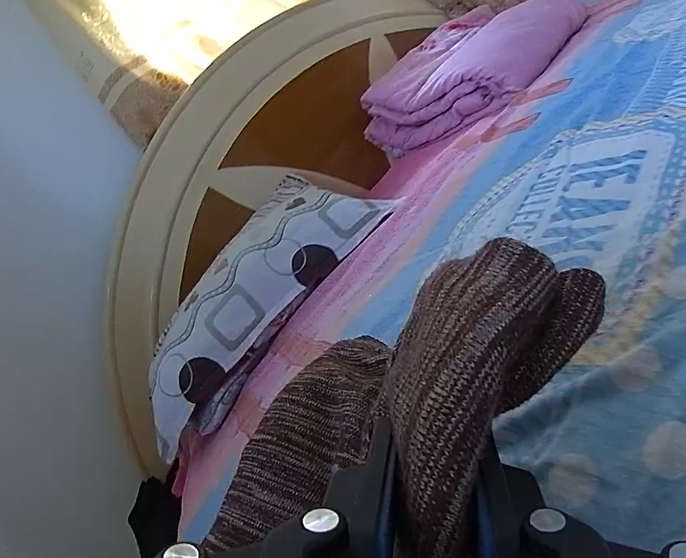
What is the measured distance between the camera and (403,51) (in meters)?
1.221

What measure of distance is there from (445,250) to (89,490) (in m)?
1.033

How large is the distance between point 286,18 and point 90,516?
137.0 centimetres

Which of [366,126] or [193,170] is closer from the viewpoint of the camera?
[193,170]

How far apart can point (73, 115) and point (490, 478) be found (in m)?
1.247

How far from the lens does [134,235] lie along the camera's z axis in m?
0.997

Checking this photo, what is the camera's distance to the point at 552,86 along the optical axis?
68.2 cm

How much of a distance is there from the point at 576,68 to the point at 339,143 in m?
0.643

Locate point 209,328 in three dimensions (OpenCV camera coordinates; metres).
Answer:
(-0.219, 0.076, 0.724)

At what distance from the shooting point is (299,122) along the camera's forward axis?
1.127 metres

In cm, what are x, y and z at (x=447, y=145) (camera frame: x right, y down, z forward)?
(20.6, -27.5, 89.9)

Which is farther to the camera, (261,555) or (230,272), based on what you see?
(230,272)

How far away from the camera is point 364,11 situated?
1177 mm

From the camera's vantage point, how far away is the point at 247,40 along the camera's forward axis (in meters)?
1.061

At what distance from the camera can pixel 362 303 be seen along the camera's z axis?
0.583m

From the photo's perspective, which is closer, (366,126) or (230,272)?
(230,272)

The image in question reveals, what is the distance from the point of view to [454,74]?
34.57 inches
